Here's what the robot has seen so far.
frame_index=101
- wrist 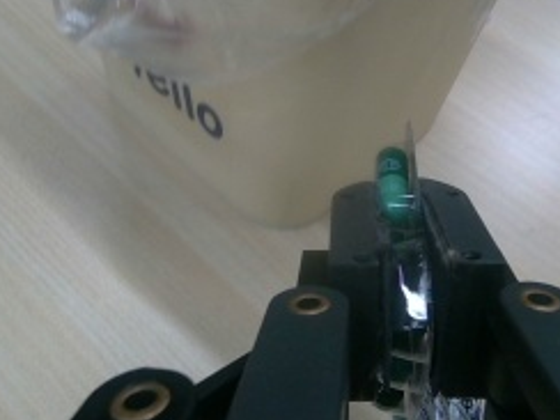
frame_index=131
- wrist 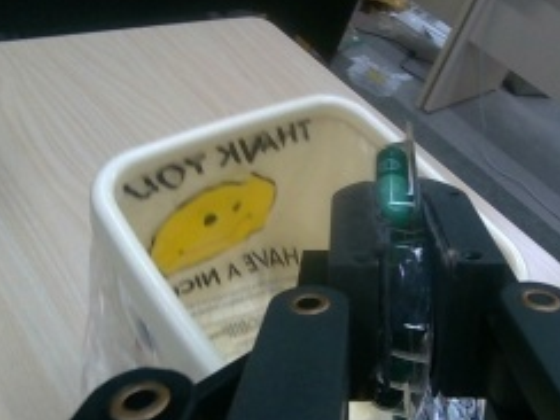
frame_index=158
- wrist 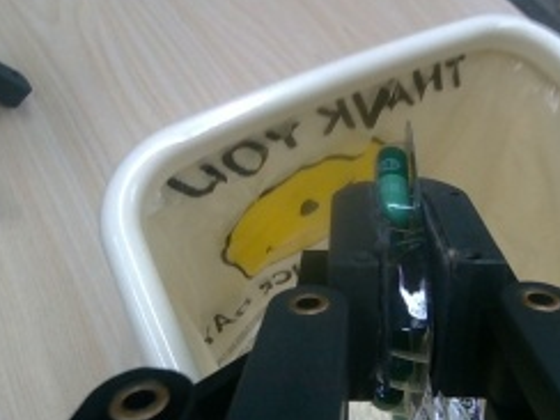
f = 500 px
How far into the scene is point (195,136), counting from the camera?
13.5 cm
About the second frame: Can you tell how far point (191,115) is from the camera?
47.8 cm
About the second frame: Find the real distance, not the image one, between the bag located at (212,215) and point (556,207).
158.3 cm
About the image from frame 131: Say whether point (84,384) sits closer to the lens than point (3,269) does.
Yes
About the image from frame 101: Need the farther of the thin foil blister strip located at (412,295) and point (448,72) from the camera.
Point (448,72)
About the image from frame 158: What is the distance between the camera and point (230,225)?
17.9 cm
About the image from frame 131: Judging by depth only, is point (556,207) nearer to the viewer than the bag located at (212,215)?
No
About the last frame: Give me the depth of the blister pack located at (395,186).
11.1 cm
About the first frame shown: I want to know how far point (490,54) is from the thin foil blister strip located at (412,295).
30.9 cm
